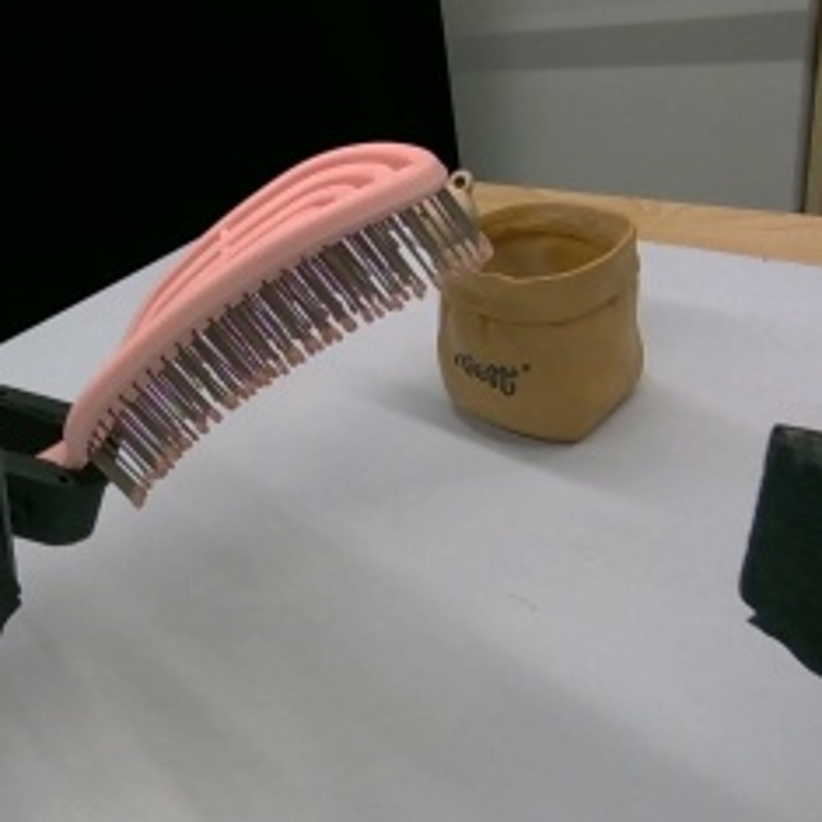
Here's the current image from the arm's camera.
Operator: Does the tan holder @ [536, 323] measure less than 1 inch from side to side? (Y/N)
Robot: N.
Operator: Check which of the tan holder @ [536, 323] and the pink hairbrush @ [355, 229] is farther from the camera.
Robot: tan holder
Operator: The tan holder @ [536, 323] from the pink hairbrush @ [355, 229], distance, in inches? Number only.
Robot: 5
